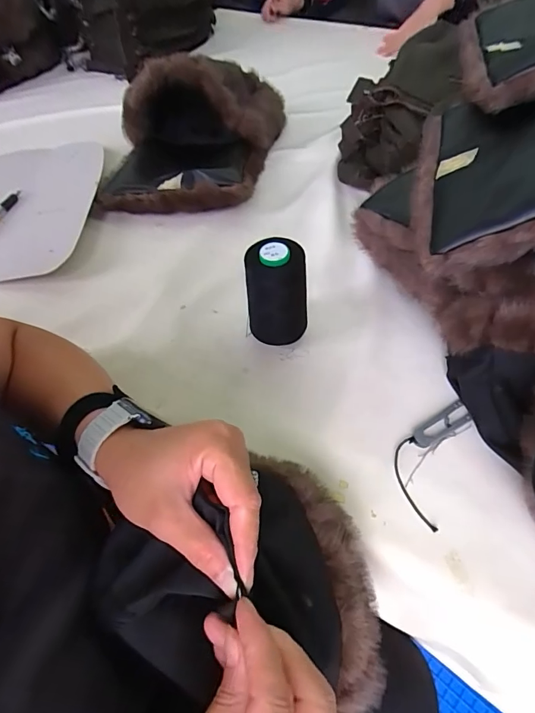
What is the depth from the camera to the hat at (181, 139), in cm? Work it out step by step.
Opposite edges: (121, 123), (286, 123)
Actual size parallel to the image plane ≈ 25.4 cm
Size in pixels = 286 − 121 = 165 px
Focal length ≈ 420 px
Distance from the camera = focal length × actual size ÷ size in pixels = 420 × 25.4 ÷ 165 = 64.7 cm
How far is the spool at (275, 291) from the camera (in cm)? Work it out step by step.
Opposite edges: (273, 237), (279, 346)
Actual size parallel to the image plane ≈ 11.4 cm
Size in pixels = √((279 − 273)² + (346 − 237)²) = 109 px
Distance from the camera = focal length × actual size ÷ size in pixels = 420 × 11.4 ÷ 109 = 43.9 cm
